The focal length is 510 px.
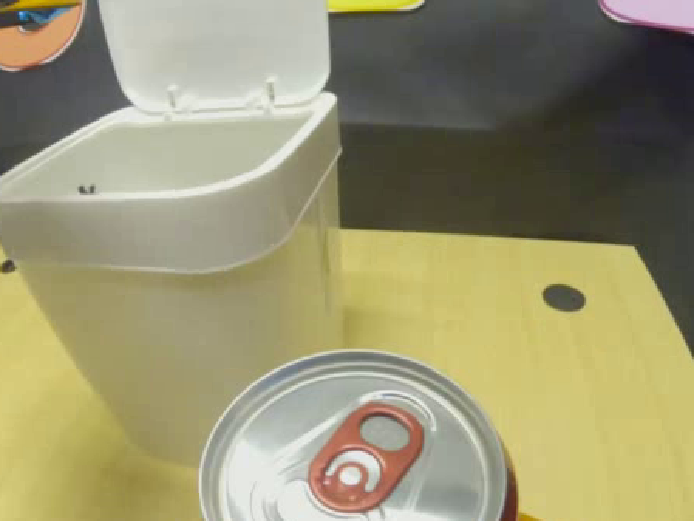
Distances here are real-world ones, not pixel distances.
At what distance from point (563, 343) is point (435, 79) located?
0.383 metres

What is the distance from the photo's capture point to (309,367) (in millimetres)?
111

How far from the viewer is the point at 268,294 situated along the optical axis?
0.863 ft

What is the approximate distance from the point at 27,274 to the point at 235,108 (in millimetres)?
217

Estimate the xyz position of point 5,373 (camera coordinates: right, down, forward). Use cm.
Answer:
(-42.3, 14.4, 48.7)

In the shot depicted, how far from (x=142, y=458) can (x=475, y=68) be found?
1.956 feet

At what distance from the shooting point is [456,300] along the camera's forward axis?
567mm

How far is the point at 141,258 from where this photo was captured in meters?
0.239

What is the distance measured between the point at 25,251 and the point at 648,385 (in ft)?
1.795

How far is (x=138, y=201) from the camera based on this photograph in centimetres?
21.9

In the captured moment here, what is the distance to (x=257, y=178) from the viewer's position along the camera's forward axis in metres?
0.227

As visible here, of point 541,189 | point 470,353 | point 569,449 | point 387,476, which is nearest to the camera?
point 387,476

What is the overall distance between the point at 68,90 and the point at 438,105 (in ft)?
1.927

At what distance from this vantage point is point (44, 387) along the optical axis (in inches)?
18.44

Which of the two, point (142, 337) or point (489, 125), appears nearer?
point (142, 337)

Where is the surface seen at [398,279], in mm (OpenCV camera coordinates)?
(63, 26, 614)

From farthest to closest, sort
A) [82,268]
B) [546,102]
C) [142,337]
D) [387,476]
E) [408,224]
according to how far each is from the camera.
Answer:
1. [408,224]
2. [546,102]
3. [142,337]
4. [82,268]
5. [387,476]

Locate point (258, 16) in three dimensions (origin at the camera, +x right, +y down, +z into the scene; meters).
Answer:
(-0.068, -0.208, 0.326)

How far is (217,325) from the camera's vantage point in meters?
0.268

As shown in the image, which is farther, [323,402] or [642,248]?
[642,248]

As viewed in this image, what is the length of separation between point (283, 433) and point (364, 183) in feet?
1.948

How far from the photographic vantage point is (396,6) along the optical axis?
53.2 cm
